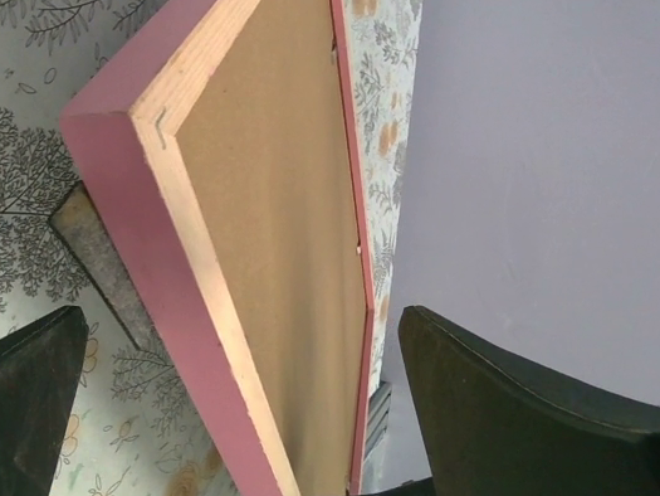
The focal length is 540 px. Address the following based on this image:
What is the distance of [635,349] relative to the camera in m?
0.75

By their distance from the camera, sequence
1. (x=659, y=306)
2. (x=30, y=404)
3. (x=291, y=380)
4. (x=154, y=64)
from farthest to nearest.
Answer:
(x=659, y=306), (x=291, y=380), (x=154, y=64), (x=30, y=404)

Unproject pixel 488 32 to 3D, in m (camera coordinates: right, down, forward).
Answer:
(0.207, -0.287, 0.749)

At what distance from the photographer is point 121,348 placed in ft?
0.84

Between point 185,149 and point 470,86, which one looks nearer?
point 185,149

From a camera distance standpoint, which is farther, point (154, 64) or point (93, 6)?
point (93, 6)

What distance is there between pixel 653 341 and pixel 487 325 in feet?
0.64

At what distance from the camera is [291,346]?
271 millimetres

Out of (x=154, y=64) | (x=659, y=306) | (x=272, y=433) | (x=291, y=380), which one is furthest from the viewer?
(x=659, y=306)

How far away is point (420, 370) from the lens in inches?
5.37

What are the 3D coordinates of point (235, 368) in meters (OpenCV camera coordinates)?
(-0.031, 0.039, 0.172)

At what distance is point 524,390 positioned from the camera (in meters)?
0.09

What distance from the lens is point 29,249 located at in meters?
0.20

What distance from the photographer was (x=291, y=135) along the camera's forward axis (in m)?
0.27

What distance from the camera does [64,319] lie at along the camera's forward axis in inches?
4.83

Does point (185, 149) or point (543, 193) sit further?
point (543, 193)

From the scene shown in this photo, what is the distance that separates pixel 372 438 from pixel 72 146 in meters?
0.79

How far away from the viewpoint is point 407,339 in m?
0.15

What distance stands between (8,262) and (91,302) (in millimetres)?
50

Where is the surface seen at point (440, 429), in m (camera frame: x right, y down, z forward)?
(0.024, 0.040, 0.124)

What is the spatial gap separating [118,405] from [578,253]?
2.151ft

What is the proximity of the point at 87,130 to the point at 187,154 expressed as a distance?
0.110 ft

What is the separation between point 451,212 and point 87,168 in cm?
71.3
